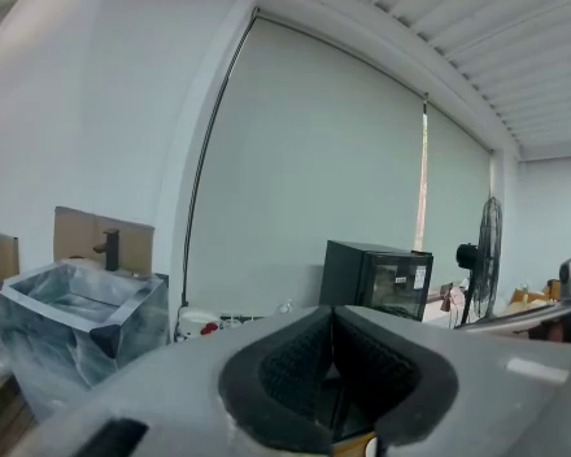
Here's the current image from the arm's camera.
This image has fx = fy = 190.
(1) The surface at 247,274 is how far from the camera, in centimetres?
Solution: It's 122.2 centimetres away.
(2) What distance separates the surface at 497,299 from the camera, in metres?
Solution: I'd say 1.786 metres.
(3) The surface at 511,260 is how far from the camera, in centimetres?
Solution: It's roughly 192.0 centimetres from the lens.
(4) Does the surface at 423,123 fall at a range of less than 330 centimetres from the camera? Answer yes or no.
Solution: Yes.
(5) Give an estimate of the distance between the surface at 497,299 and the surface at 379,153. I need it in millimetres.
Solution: About 2940 millimetres apart.
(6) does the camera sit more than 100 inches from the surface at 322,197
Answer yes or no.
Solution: No.
